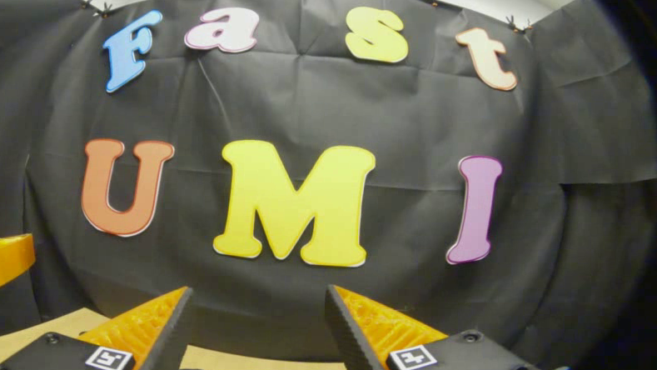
If I'm looking through this camera, how far away is point (457,309)? In m, please. Number only. 0.622
From this vantage point, how far off is point (309,53)? In m, please. Number only. 0.670
Determine the distance from point (457,309) to point (290,132). In m, please. Number only. 0.717
What's the distance from my viewpoint to point (276,255)? In m, please. Number only. 0.570
Depth reading at point (460,310)? In m, please. Number only. 0.624
how far away is point (290,132) from the camera in this shot
In m, please. Number only. 0.617
Distance from point (309,53) to point (77,62)? In m, please. Number only. 0.859
Does the gap between the lens and point (311,149) exceed 0.4 m? (Y/N) Y.
